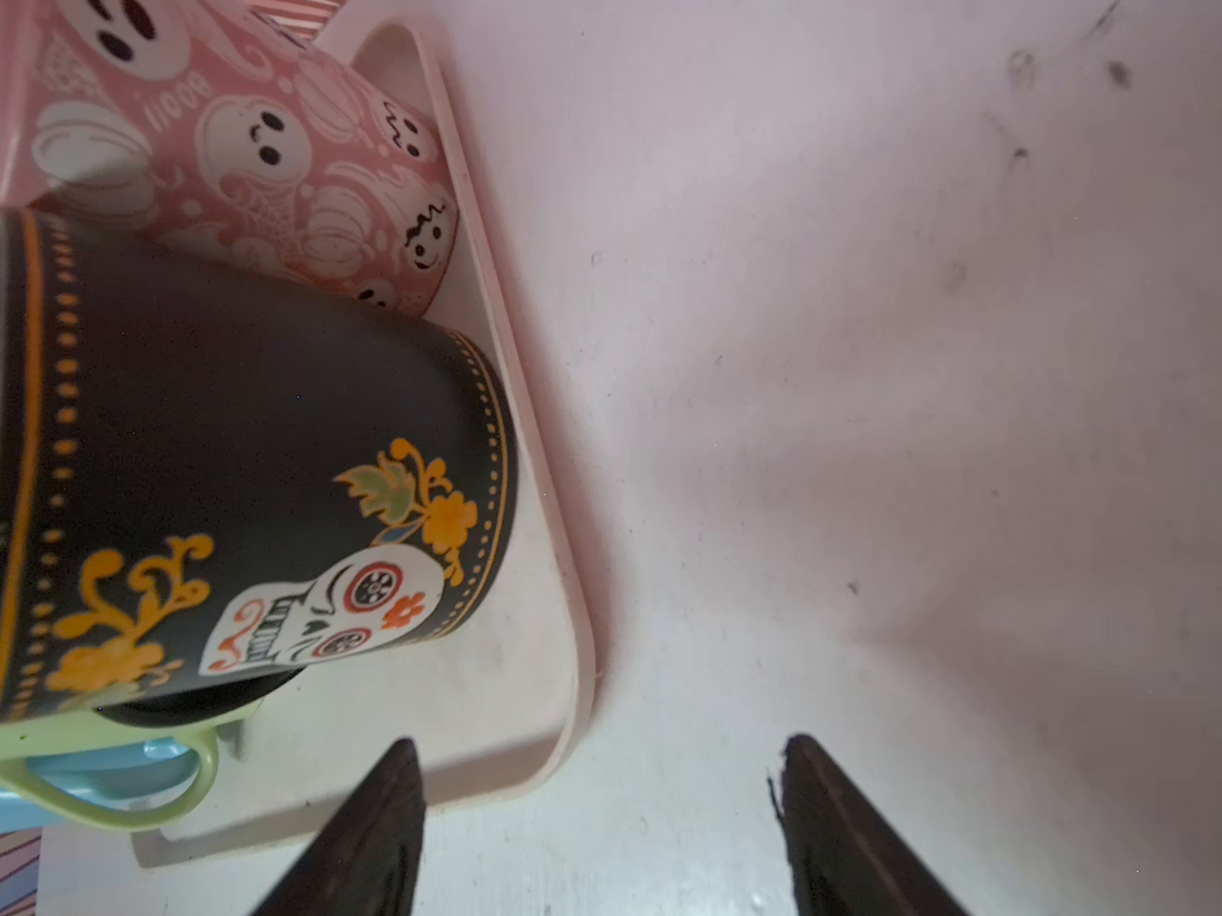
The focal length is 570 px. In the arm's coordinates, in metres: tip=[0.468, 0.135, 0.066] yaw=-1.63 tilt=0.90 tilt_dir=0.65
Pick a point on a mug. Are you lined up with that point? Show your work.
Mug: at (149, 113)
Where the gripper would land if it went straight down: (721, 704)
Offset right in the picture ≈ -0.095 m
Offset up in the picture ≈ 0.131 m
Picture right, in the arm's axes = (cos(yaw), sin(yaw)) = (cos(-1.63), sin(-1.63)) = (-0.059, -0.998)
Picture up, in the arm's axes = (-sin(yaw), cos(yaw)) = (0.998, -0.059)
Move = offset right × picture right + offset up × picture up = -0.095 × (-0.059, -0.998) + 0.131 × (0.998, -0.059) = (0.136, 0.087) m
Target = tip + move = (0.468, 0.135) + (0.136, 0.087) = (0.604, 0.222) m
Length of the move = √(0.136² + 0.087²) = 0.161 m
Lined up (within 0.02 m)? 0.161 ≥ 0.02, so no
